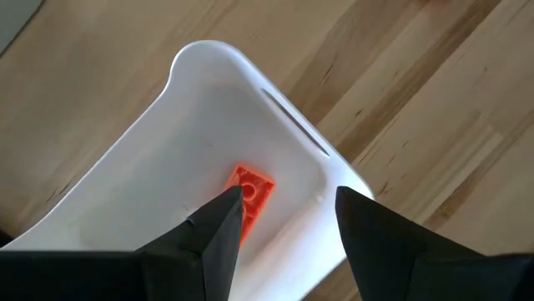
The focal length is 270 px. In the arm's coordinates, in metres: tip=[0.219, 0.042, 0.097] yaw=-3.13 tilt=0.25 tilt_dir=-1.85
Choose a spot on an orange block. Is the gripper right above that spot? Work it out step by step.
Orange block: pixel (256, 183)
Where the gripper would land: (272, 161)
Gap right in the picture: about -0.013 m
Gap up in the picture: about -0.016 m
Picture right, in the arm's axes = (cos(yaw), sin(yaw)) = (cos(-3.13), sin(-3.13)) = (-1.000, -0.012)
Picture up, in the arm's axes = (-sin(yaw), cos(yaw)) = (0.012, -1.000)
Move = gap right * picture right + gap up * picture up = -0.013 * (-1.000, -0.012) + (-0.016) * (0.012, -1.000) = (0.013, 0.016) m
Target = tip + move = (0.219, 0.042) + (0.013, 0.016) = (0.232, 0.058) m
Distance to move = sqrt(0.013^2 + 0.016^2) = 0.021 m
Lined up (within 0.02 m)? 0.021 >= 0.02, so no
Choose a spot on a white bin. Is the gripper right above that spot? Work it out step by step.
White bin: pixel (221, 120)
Where the gripper would land: (272, 161)
Gap right in the picture: about -0.041 m
Gap up in the picture: about 0.032 m
Picture right, in the arm's axes = (cos(yaw), sin(yaw)) = (cos(-3.13), sin(-3.13)) = (-1.000, -0.012)
Picture up, in the arm's axes = (-sin(yaw), cos(yaw)) = (0.012, -1.000)
Move = gap right * picture right + gap up * picture up = -0.041 * (-1.000, -0.012) + 0.032 * (0.012, -1.000) = (0.041, -0.032) m
Target = tip + move = (0.219, 0.042) + (0.041, -0.032) = (0.260, 0.010) m
Distance to move = sqrt(0.041^2 + (-0.032)^2) = 0.052 m
Lined up (within 0.02 m)? 0.052 >= 0.02, so no
